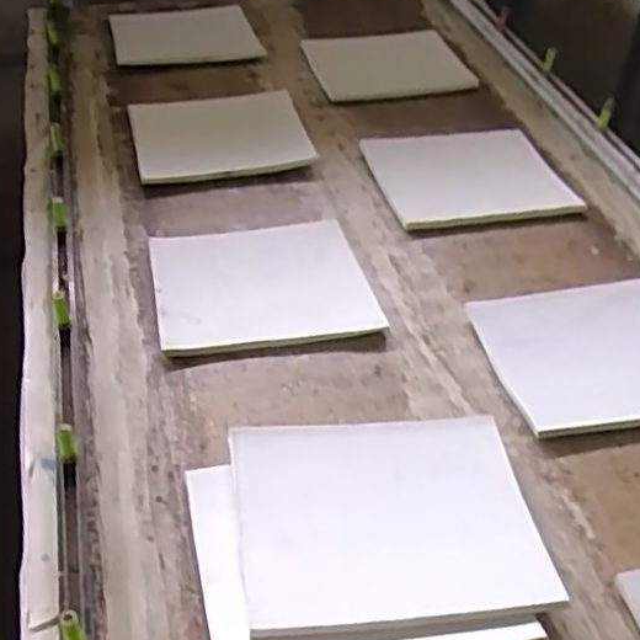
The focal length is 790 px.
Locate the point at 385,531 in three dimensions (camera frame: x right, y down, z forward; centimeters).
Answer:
(5.8, 19.0, 73.6)

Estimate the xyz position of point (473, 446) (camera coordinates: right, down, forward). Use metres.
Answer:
(0.147, 0.121, 0.791)

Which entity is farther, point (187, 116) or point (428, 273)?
point (187, 116)

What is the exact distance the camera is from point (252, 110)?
1.22 metres

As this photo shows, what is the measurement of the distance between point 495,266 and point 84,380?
1.781ft

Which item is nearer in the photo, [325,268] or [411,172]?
[325,268]

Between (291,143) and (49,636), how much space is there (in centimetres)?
74.0

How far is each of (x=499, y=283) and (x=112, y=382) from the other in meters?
0.49

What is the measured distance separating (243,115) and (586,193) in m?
0.52

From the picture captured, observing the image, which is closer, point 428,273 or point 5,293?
point 428,273

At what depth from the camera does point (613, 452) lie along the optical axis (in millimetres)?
843

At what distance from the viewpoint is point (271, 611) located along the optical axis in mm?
678

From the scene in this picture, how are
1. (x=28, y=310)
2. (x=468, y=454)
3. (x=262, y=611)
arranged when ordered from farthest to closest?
(x=28, y=310), (x=468, y=454), (x=262, y=611)

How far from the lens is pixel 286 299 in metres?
0.95

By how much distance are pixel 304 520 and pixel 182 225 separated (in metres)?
0.46

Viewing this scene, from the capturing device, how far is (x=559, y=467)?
0.82 metres

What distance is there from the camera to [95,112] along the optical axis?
1.22m

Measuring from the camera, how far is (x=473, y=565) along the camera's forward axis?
70.8 centimetres

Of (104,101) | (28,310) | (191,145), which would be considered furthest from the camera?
(104,101)

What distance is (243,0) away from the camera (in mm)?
1527

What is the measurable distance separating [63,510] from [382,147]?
28.17 inches

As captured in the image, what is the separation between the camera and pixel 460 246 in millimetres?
1071

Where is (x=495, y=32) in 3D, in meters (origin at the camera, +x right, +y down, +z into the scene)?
(0.309, -0.512, 1.420)
